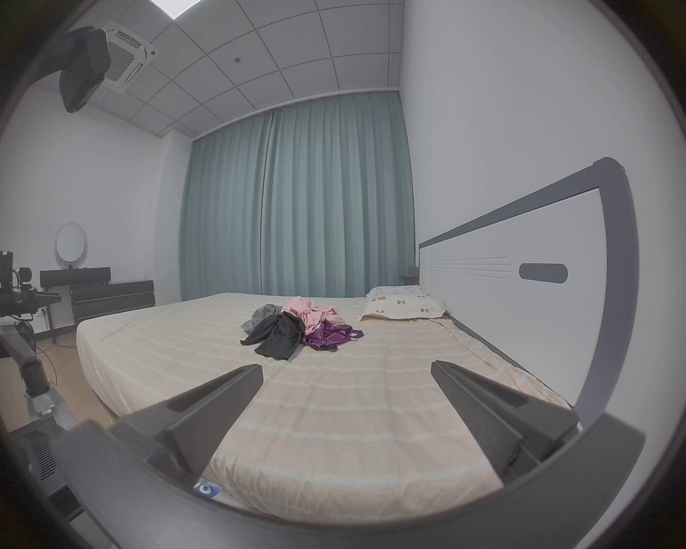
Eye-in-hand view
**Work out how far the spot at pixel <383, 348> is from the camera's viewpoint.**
0.60 m

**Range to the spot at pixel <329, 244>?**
1.93 m

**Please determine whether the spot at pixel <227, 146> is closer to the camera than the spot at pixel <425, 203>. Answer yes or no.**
No

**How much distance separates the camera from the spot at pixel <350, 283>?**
1.92 m

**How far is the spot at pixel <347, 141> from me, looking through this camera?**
1.83 m

